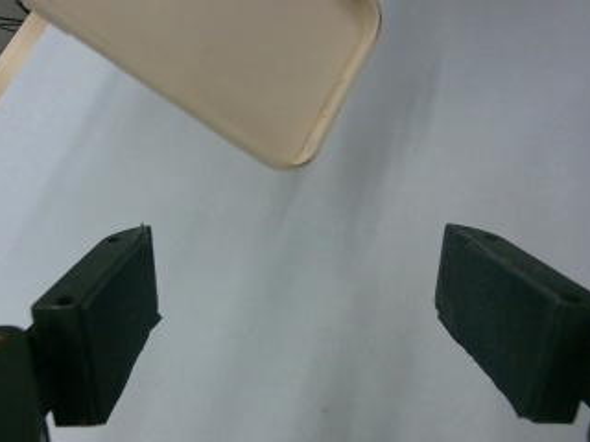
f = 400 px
The spot at pixel (347,111) to the spot at pixel (349,140), how far (inches)?
I get 0.8 inches.
How far away from the viewer does the spot at pixel (401,109) sit (inches)?
Around 8.6 inches.
Give me the range from the camera to the spot at pixel (509,174). Measure in inches.
The spot at pixel (509,174) sits about 7.4 inches away.
How far away from the viewer does the spot at pixel (349,140) sit (inches)?
Roughly 8.6 inches.
Tell me how far it is between the spot at pixel (401,109) and the spot at pixel (288,43). Measure in inches.
It's about 3.7 inches.
What is the depth value of the spot at pixel (347,111) (inches)?
Close to 9.0 inches.
